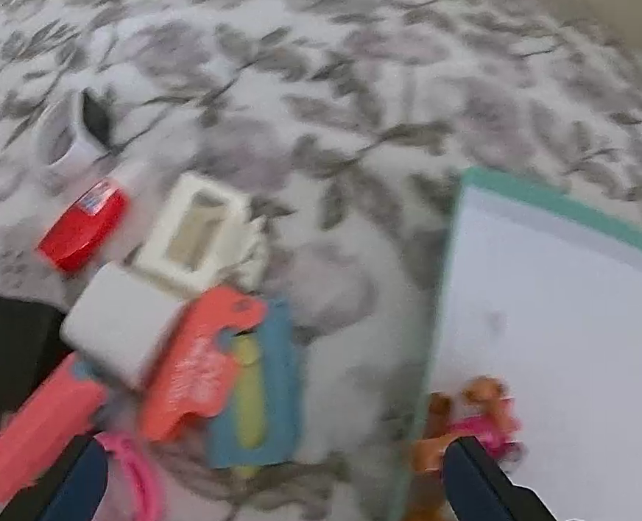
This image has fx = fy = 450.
the floral bedcover at (274, 55) distance from viewpoint (centimetres): 28
camera distance the point at (196, 87) minus the point at (51, 178) (centimetres): 4
depth at the point at (15, 23) (centimetres): 32
